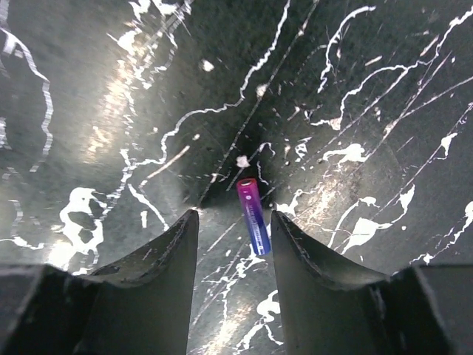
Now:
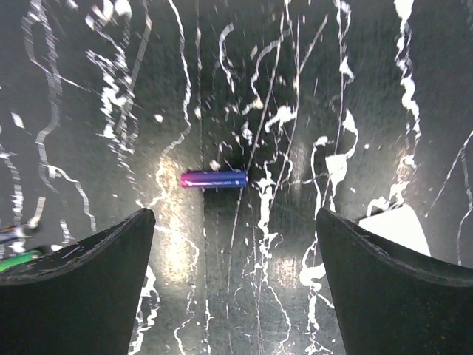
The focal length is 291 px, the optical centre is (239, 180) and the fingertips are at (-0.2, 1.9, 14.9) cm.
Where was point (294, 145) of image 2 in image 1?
[340, 190]
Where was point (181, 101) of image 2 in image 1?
[249, 63]
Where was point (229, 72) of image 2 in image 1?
[329, 65]
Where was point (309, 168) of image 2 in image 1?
[337, 219]
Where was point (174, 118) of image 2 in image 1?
[228, 79]
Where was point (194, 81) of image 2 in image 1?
[280, 47]
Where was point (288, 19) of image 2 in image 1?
[439, 46]
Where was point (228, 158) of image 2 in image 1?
[262, 163]
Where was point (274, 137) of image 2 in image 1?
[326, 170]
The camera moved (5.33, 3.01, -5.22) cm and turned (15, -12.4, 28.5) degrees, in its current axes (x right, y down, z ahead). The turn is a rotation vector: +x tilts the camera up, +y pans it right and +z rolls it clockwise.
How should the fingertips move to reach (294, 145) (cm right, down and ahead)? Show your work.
Match in image 1: (340, 190)
Lens distortion: small
With the camera's turn undone = (340, 190) rotated by (-15, 12.4, -28.5) degrees = (430, 197)
Parallax in x = 430 − 294 = 136 px
Pixels from centre = 430 − 239 = 191 px
Depth = (focal length × move right − pixels from centre × move ahead) ÷ parallax = (291 × 5.33 − 191 × (-5.22)) ÷ 136 = (1551.03 − (-997.02)) ÷ 136 = 2548.05 ÷ 136 = 18.7 cm
Right of the camera = (x − centre x) × depth ÷ focal length = (294 − 239) × 18.7 ÷ 291 = 3.5 cm
Down from the camera = (y − centre y) × depth ÷ focal length = (145 − 180) × 18.7 ÷ 291 = -2.2 cm
From the fingertips = (right, down, depth) − fingertips = (3.5, -2.2, 18.7) − (-0.2, 1.9, 14.9) = (3.7, -4.1, 3.8) cm
Would closing now pinch that exact spot? no
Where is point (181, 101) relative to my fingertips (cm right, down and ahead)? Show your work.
Match in image 1: (249, 63)
Lens distortion: small
With the camera's turn undone = (249, 63) rotated by (-15, 12.4, -28.5) degrees = (272, 135)
Parallax in x = 272 − 181 = 91 px
Pixels from centre = 272 − 239 = 33 px
Depth = (focal length × move right − pixels from centre × move ahead) ÷ parallax = (291 × 5.33 − 33 × (-5.22)) ÷ 91 = (1551.03 − (-172.26)) ÷ 91 = 1723.29 ÷ 91 = 18.9 cm
Right of the camera = (x − centre x) × depth ÷ focal length = (181 − 239) × 18.9 ÷ 291 = -3.8 cm
Down from the camera = (y − centre y) × depth ÷ focal length = (101 − 180) × 18.9 ÷ 291 = -5.1 cm
From the fingertips = (right, down, depth) − fingertips = (-3.8, -5.1, 18.9) − (-0.2, 1.9, 14.9) = (-3.6, -7.0, 4.0) cm
Would closing now pinch that exact spot? no
